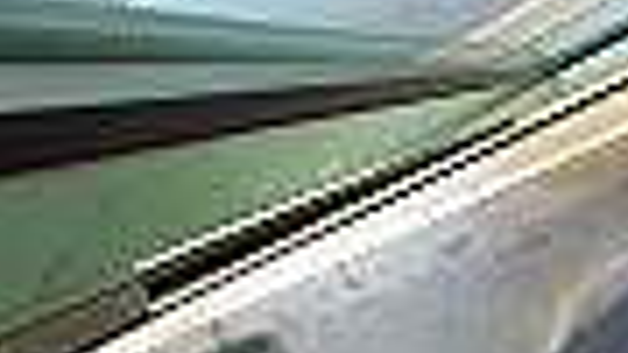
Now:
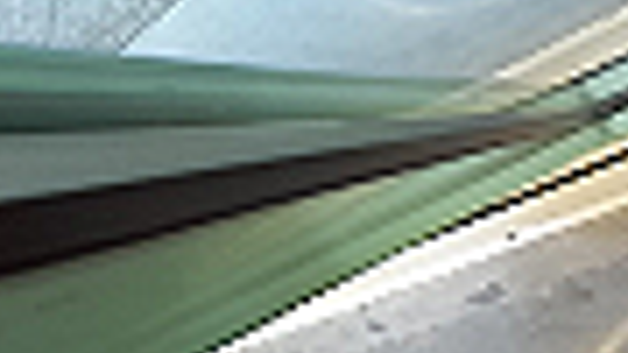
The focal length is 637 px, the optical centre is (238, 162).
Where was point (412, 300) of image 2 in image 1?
[388, 254]
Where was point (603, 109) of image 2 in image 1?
[552, 66]
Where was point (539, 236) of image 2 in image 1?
[505, 186]
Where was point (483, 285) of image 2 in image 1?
[454, 236]
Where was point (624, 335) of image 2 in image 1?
[580, 276]
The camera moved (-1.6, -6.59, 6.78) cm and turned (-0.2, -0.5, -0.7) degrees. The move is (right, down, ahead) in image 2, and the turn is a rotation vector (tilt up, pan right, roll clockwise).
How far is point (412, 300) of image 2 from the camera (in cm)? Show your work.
In image 1: (388, 254)
Lens distortion: small
Without the rotation = (388, 254) rotated by (0.2, 0.5, 0.7) degrees = (393, 254)
Parallax in y = 254 - 300 = -46 px
Pixels from centre = 254 - 162 = 92 px
Depth = (focal length * move down - pixels from centre * move ahead) / parallax = (637 * (-6.59) - 92 * 6.78) / (-46) = (-4197.83 - 623.76) / (-46) = -4821.59 / (-46) = 104.8 cm
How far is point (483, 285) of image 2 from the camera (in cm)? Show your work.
In image 1: (454, 236)
Lens distortion: small
Without the rotation = (454, 236) rotated by (0.2, 0.5, 0.7) degrees = (459, 237)
Parallax in y = 237 - 285 = -48 px
Pixels from centre = 237 - 162 = 75 px
Depth = (focal length * move down - pixels from centre * move ahead) / parallax = (637 * (-6.59) - 75 * 6.78) / (-48) = (-4197.83 - 508.5) / (-48) = -4706.33 / (-48) = 98.0 cm
